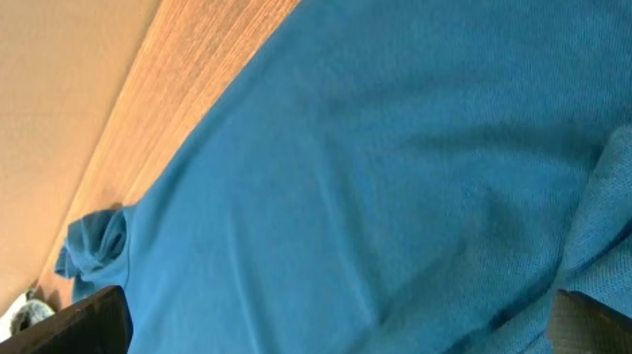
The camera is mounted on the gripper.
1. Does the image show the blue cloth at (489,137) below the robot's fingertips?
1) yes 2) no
2
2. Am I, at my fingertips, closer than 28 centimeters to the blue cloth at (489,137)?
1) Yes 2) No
1
